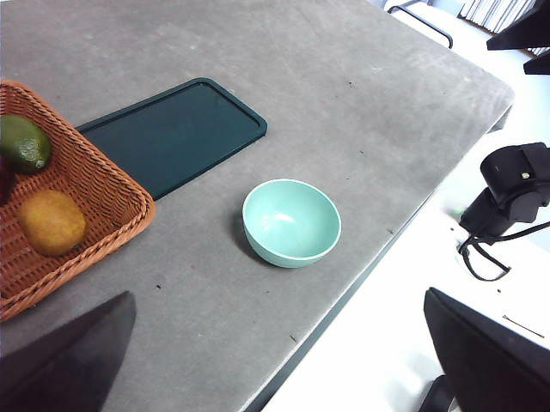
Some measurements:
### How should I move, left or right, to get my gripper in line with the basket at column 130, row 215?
left

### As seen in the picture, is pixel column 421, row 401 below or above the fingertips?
Below

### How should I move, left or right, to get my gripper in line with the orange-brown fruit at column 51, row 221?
left

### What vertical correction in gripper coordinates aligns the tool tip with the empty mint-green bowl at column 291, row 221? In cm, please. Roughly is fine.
down 13

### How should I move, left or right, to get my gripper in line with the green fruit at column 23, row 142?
left

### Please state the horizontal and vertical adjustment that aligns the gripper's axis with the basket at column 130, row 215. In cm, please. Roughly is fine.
left 17; down 9

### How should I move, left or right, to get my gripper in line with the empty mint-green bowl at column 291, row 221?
right

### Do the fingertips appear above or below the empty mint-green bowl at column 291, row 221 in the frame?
Below

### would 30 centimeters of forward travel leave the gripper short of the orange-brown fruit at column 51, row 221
No

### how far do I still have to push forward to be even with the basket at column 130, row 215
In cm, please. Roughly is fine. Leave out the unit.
30

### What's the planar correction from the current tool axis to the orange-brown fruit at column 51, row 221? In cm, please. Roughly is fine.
left 23; down 8

